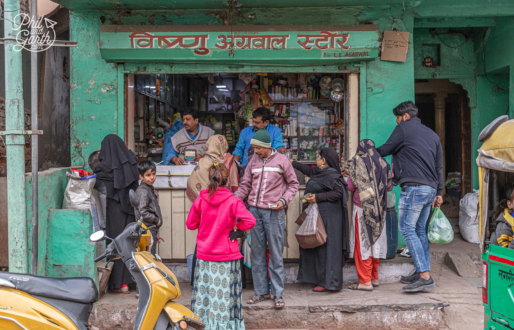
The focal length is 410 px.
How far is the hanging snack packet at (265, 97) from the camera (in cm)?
713.3
